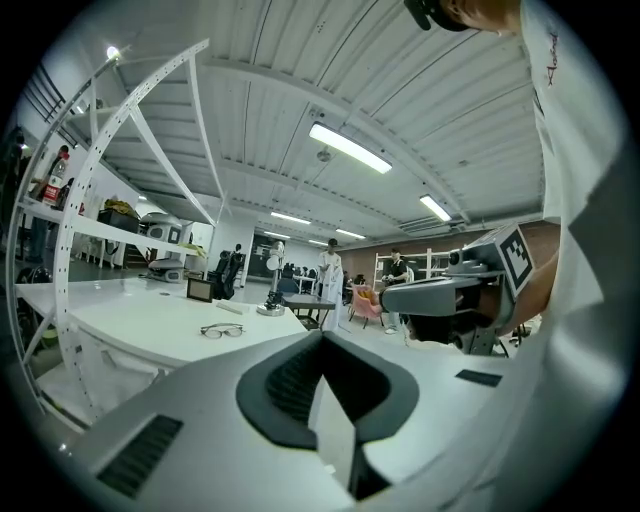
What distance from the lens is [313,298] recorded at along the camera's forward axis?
1900 millimetres

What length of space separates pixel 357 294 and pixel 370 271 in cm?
200.5

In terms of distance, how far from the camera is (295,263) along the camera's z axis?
471.2cm

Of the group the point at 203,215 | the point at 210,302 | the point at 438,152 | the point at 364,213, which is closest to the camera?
the point at 210,302

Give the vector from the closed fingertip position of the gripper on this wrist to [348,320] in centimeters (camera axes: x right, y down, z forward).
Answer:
(67.2, 148.3, 314.1)

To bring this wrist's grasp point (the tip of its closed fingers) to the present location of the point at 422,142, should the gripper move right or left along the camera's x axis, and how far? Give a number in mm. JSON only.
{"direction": "right", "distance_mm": 1404}

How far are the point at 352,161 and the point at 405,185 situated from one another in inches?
46.86

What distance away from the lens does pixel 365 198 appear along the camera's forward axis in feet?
11.039

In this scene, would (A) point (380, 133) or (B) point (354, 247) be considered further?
(B) point (354, 247)

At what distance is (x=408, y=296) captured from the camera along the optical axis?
131mm

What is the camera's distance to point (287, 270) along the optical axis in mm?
4544

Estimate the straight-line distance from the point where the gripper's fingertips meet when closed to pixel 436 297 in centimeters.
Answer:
10.5

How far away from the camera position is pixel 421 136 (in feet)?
4.770

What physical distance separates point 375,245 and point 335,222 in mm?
1659

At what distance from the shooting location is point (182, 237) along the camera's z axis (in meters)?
1.654

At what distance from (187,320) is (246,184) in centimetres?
364.9

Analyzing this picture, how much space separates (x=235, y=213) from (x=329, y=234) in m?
3.168

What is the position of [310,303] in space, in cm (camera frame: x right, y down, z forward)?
(-9.2, 55.9, 163.3)

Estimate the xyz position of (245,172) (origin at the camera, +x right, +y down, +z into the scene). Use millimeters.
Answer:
(-1417, -1572, 2557)

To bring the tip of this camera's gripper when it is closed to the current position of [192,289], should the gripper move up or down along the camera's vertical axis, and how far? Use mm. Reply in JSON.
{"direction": "down", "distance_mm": 136}

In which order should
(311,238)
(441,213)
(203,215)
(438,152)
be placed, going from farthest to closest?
(311,238), (441,213), (438,152), (203,215)

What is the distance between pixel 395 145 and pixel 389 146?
7.8 centimetres

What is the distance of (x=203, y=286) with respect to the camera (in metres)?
0.662

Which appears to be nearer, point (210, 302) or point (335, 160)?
point (210, 302)

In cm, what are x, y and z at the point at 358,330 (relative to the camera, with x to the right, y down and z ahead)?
(77.6, 150.7, 271.0)

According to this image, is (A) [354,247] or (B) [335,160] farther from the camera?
(A) [354,247]

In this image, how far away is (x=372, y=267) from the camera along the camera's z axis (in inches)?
195.35
